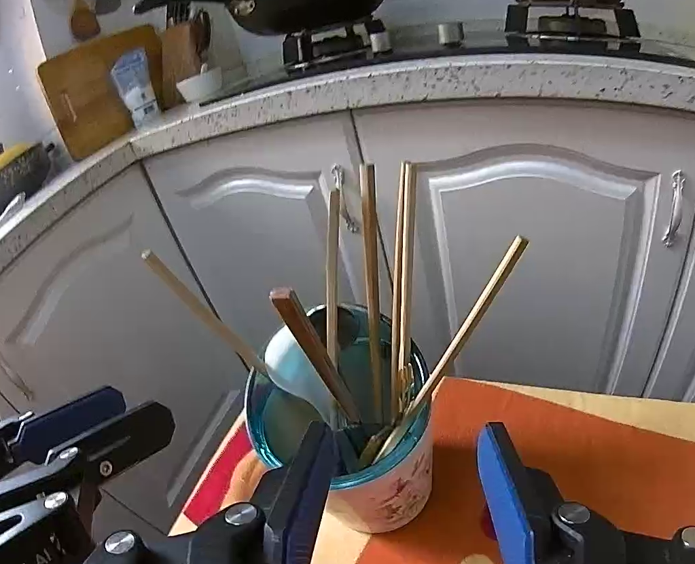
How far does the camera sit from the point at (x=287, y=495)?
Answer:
3.4 inches
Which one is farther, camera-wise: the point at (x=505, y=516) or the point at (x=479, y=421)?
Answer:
the point at (x=479, y=421)
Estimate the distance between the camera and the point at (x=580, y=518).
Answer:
2.6 inches
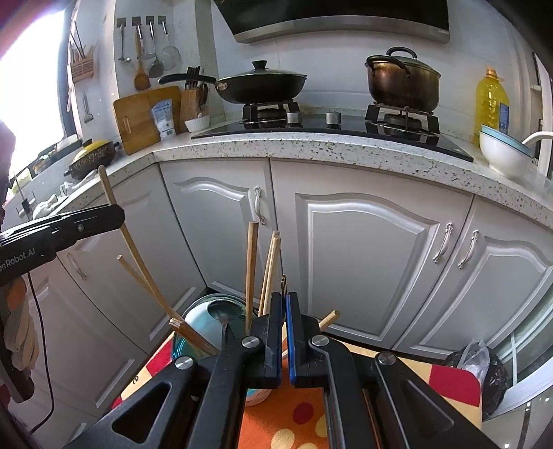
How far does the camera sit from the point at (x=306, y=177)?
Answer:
17.0 inches
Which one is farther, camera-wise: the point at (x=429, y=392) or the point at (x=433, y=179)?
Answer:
the point at (x=433, y=179)
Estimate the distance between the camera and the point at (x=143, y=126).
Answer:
27.6 inches
